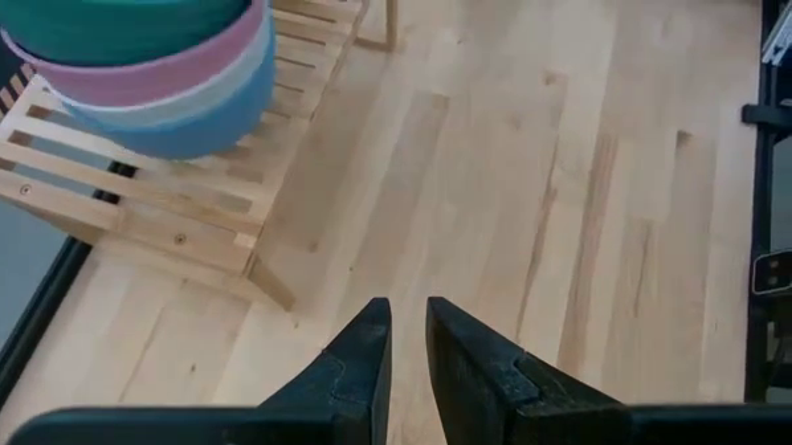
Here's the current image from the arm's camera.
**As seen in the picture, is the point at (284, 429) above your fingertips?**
No.

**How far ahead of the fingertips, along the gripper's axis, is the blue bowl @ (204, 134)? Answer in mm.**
184mm.

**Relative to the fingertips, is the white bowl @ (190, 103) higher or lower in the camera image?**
Higher.

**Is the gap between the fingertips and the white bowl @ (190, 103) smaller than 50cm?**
Yes.

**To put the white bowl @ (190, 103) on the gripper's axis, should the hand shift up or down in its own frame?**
Up.

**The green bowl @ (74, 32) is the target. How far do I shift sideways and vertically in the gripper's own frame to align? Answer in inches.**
Left by 5.9in and up by 3.2in.

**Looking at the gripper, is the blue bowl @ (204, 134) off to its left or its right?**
Left.

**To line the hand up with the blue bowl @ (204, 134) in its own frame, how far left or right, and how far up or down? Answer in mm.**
Left by 118mm and up by 27mm.

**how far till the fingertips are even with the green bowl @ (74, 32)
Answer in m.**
0.124m.

